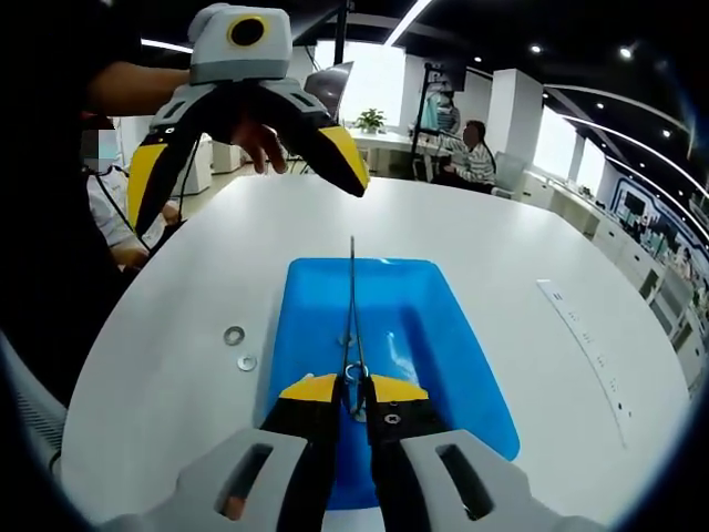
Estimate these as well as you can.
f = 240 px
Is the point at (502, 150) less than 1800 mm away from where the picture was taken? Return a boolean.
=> false
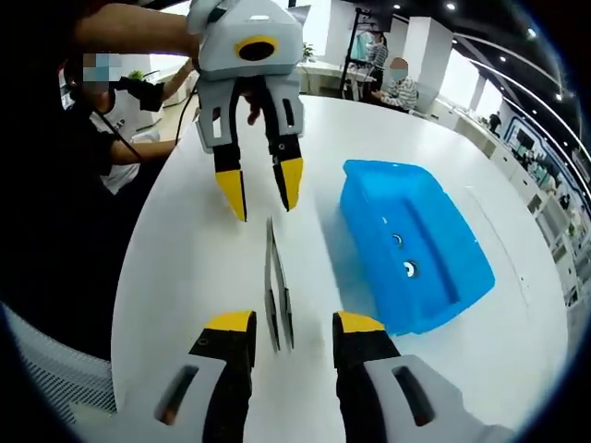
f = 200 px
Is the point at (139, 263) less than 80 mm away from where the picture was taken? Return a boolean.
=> false
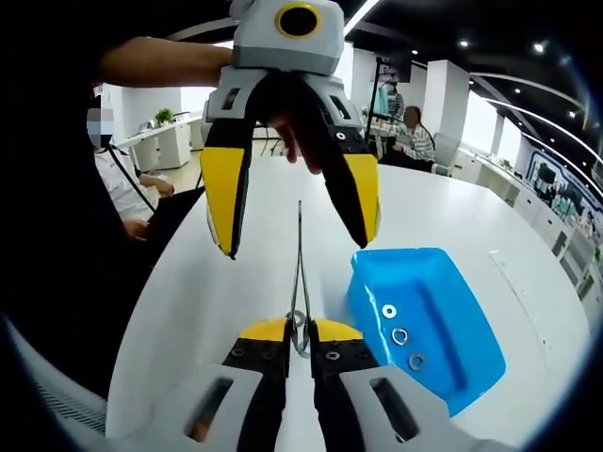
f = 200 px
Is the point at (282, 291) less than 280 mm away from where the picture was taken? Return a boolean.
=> true
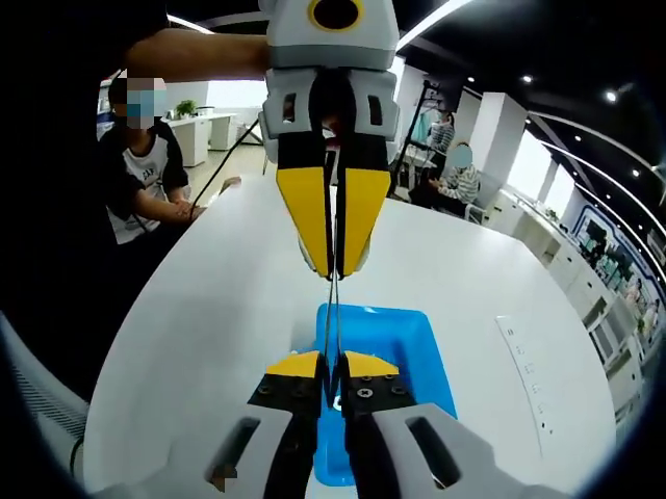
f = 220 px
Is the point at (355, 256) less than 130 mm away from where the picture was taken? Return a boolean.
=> true
